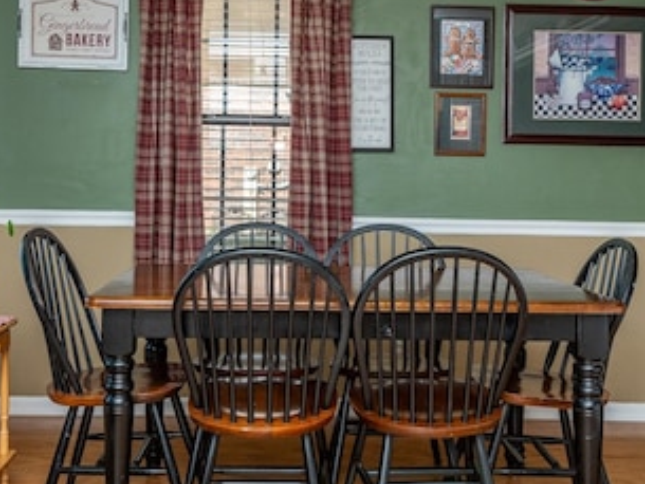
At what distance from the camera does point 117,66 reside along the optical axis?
4350 mm

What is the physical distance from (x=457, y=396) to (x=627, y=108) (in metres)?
2.10

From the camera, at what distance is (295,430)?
2.62 metres

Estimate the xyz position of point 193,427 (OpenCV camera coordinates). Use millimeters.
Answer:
(-478, 697, 3562)

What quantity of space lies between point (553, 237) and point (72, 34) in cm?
249

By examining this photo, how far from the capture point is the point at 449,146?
4.31 meters

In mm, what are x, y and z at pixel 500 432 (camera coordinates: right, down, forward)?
(581, 616, 2954)

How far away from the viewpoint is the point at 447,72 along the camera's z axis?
4.27 metres

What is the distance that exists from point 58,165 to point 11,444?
4.18ft

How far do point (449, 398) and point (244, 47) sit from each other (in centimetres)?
231

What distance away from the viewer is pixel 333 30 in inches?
166

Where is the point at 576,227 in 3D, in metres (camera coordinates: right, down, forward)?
(1.24, -0.07, 4.31)

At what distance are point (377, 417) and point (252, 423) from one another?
0.36 meters

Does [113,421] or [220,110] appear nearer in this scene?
[113,421]

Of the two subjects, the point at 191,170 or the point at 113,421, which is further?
the point at 191,170

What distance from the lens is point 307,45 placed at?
13.8 ft

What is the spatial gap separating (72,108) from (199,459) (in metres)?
2.04

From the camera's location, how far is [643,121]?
13.9 feet

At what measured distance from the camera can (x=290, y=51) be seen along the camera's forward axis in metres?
4.27

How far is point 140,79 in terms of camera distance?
14.1 feet

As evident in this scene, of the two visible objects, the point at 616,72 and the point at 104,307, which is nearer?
the point at 104,307
